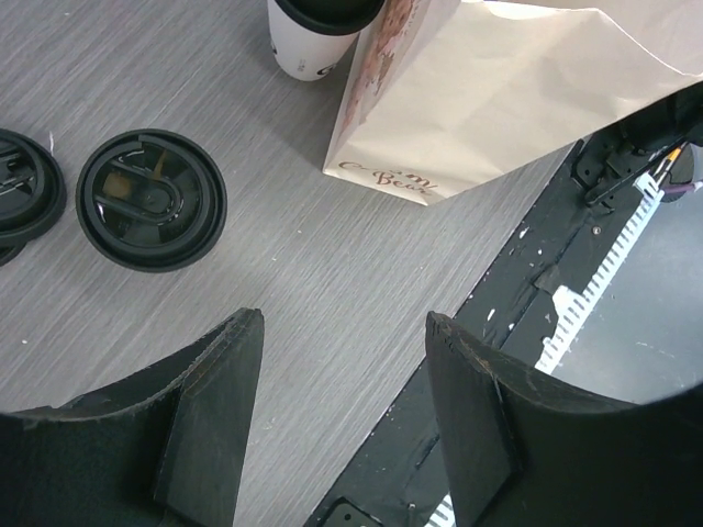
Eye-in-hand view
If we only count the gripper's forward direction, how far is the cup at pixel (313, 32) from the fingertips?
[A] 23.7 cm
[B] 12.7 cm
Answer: A
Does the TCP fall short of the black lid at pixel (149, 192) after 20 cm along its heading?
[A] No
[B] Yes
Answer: A
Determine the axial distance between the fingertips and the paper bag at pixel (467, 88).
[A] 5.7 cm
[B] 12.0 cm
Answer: B
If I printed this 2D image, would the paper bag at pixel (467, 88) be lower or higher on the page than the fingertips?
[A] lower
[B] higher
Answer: B
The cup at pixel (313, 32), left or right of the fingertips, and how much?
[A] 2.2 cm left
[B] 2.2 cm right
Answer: A
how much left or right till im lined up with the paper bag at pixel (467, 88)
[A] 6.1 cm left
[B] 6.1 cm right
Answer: B
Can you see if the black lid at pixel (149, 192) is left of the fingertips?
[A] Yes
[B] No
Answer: A
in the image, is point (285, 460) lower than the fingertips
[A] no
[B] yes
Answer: B
